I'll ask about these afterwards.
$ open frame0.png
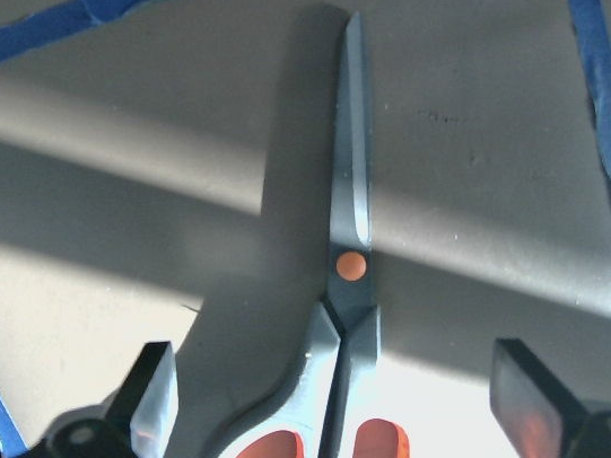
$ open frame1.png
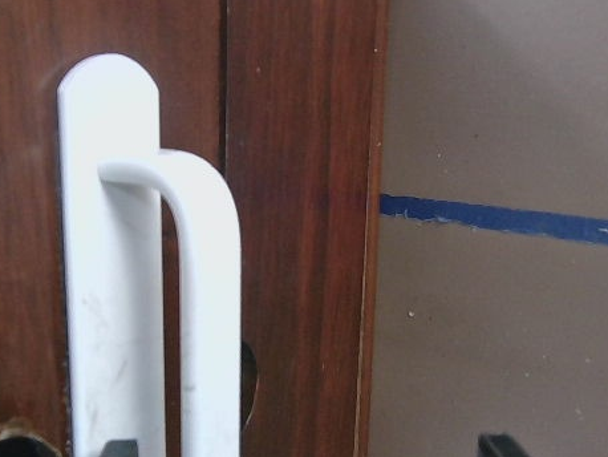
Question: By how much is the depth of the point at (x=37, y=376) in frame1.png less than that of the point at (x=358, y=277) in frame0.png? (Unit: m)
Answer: 0.047 m

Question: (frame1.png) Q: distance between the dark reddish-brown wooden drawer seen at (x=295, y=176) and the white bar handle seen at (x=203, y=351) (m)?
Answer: 0.100 m

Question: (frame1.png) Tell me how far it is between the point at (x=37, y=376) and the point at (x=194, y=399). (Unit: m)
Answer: 0.036 m

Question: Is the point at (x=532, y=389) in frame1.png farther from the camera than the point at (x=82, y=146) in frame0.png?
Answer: Yes

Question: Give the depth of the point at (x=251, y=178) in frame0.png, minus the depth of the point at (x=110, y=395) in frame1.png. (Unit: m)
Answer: 0.033 m

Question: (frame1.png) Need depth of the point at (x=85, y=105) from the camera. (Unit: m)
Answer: 0.131 m

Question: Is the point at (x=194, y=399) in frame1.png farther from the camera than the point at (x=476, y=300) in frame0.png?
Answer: No

